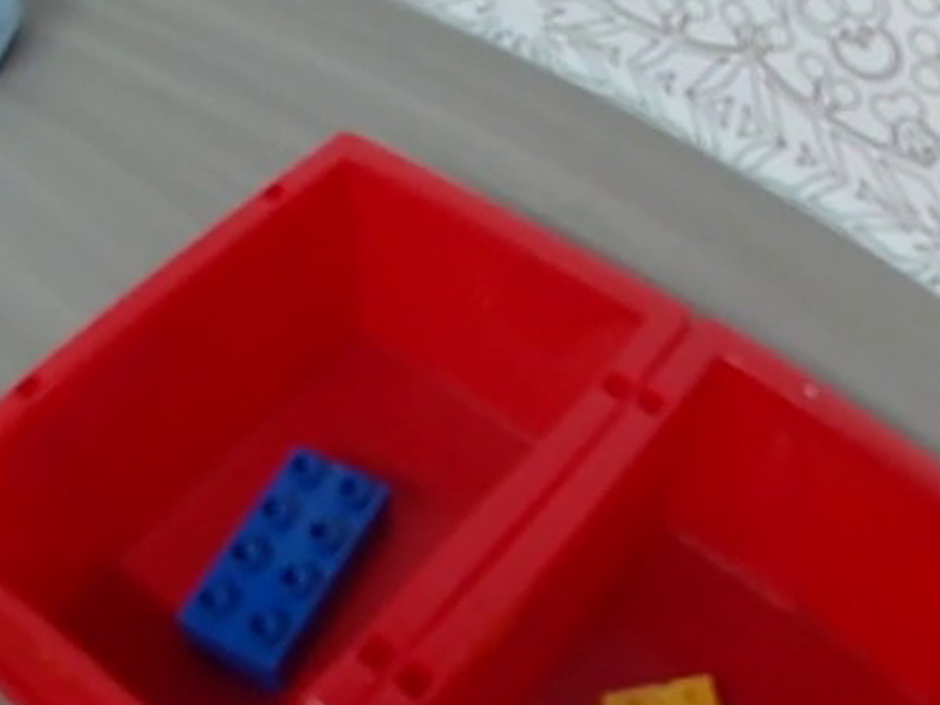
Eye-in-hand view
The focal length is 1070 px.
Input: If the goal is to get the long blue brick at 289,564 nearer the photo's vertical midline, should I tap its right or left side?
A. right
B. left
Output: B
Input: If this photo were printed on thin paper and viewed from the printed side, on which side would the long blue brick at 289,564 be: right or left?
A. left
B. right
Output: A
